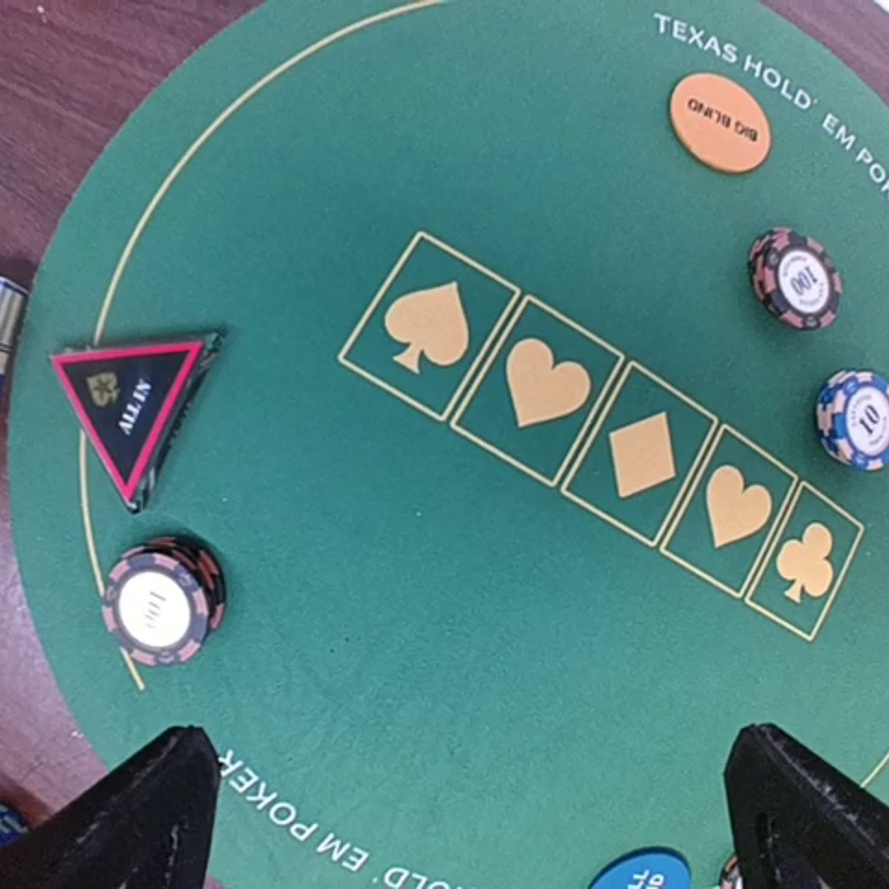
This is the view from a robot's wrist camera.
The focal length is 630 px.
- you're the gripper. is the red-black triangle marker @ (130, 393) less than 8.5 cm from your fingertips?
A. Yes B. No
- B. No
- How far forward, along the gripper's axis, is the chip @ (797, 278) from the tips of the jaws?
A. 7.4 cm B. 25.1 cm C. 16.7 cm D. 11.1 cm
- C. 16.7 cm
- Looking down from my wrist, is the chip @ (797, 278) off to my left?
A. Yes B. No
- B. No
